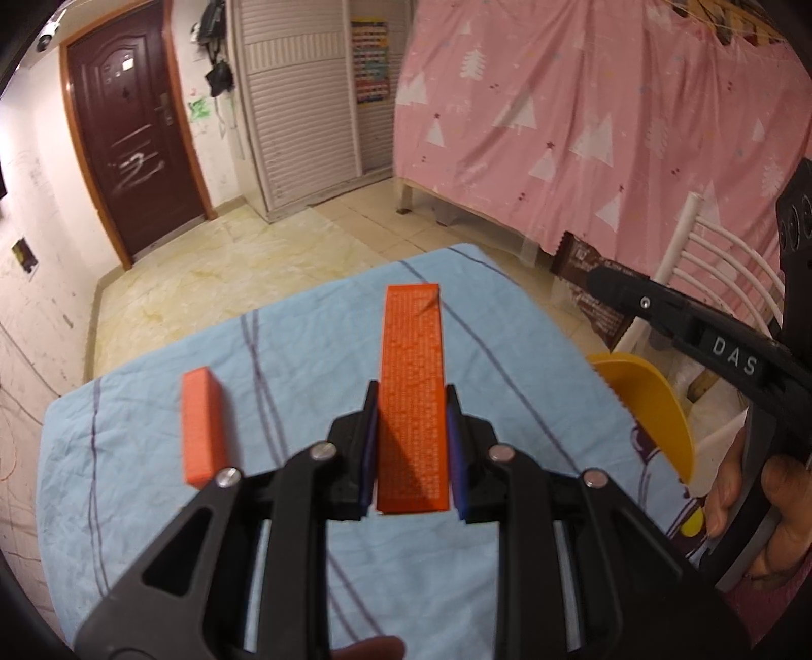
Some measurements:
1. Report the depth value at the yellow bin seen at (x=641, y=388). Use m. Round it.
0.36 m
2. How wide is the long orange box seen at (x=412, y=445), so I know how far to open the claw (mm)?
23 mm
